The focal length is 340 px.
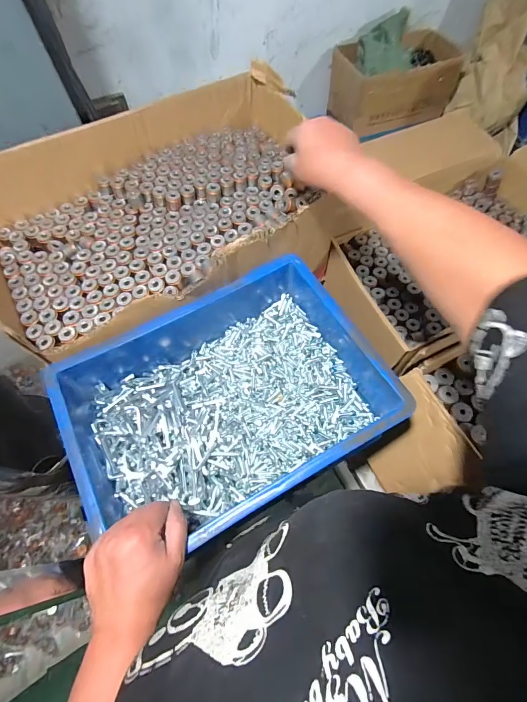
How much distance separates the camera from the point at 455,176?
80.8 centimetres

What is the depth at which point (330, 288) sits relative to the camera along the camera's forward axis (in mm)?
700

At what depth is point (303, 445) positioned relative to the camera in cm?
49.7

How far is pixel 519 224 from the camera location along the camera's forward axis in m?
0.74

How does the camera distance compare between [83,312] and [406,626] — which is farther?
[83,312]

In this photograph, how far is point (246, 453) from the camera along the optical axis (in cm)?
50.1

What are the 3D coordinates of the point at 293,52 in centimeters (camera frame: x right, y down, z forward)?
(9.0, -90.7, 105.0)

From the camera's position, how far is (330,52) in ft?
3.58

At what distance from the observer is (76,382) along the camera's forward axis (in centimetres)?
49.5

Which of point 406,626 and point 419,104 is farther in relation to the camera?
point 419,104

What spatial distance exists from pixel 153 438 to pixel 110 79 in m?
0.95

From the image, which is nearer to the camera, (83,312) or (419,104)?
(83,312)

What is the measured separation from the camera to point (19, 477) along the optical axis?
1.298 feet

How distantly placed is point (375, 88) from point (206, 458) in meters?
1.19

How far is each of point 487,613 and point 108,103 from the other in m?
1.24

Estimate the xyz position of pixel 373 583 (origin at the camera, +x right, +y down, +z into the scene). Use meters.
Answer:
(0.065, 0.137, 0.200)

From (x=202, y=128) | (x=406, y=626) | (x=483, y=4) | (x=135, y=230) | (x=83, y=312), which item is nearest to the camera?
(x=406, y=626)

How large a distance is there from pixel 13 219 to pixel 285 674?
26.00 inches

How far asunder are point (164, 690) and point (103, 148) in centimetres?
64.7

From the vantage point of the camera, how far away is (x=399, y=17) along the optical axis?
3.441ft

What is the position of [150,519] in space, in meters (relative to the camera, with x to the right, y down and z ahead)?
(-0.114, 0.170, 0.347)

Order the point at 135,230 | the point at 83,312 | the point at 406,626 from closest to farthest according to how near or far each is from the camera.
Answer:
the point at 406,626 → the point at 83,312 → the point at 135,230

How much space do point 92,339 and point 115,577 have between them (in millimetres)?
285
